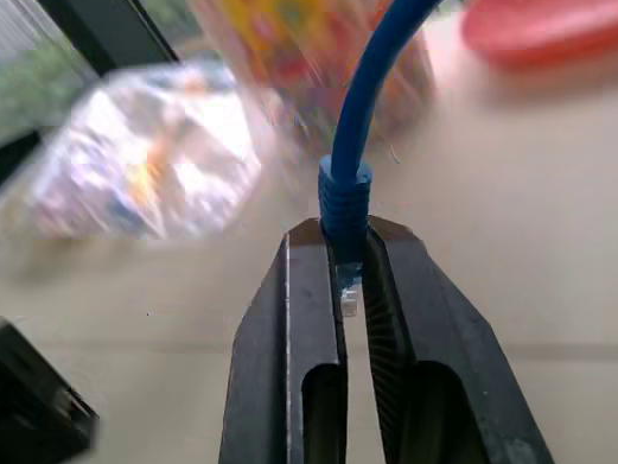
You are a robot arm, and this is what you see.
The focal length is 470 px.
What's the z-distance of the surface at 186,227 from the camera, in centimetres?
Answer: 40.2cm
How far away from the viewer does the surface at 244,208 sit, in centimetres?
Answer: 38.7cm
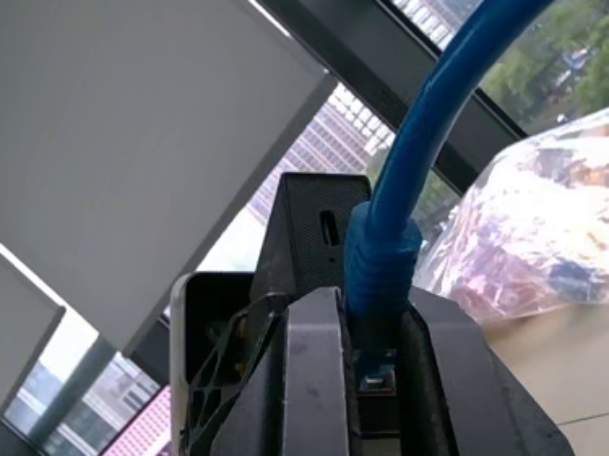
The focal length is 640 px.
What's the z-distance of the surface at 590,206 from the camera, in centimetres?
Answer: 48.0cm
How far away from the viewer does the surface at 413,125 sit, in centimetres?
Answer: 7.5cm
